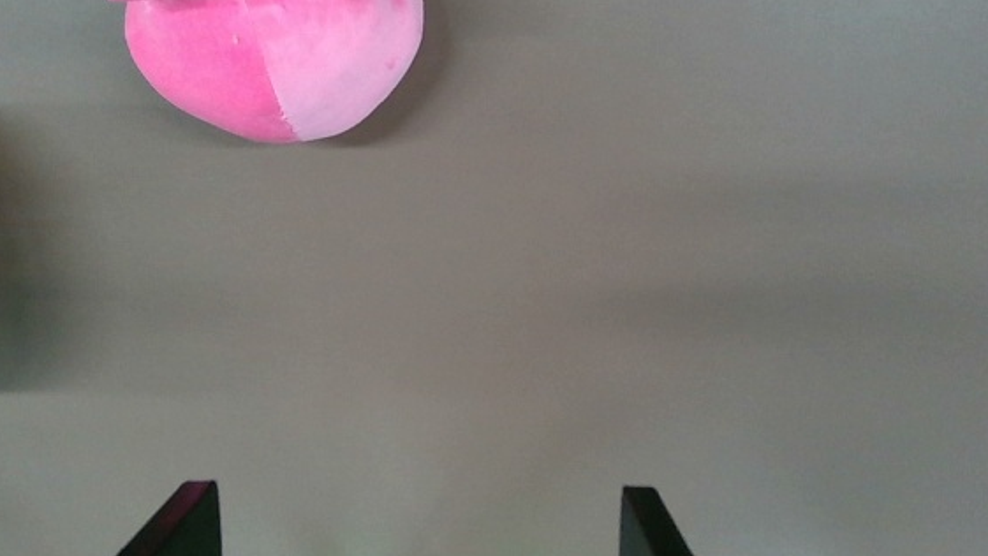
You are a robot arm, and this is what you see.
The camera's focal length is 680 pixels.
Prompt: Determine the axial distance between the fingertips and the toy seen at (x=275, y=7).
Response: approximately 22.4cm

Prompt: What's the lateral misalignment of the toy seen at (x=275, y=7) relative to the jaws?
Response: 9.4cm left

Prompt: In the tool frame, what's the up-or-down component of the offset to the toy seen at (x=275, y=7) from the tool axis?
Response: 16.7cm up

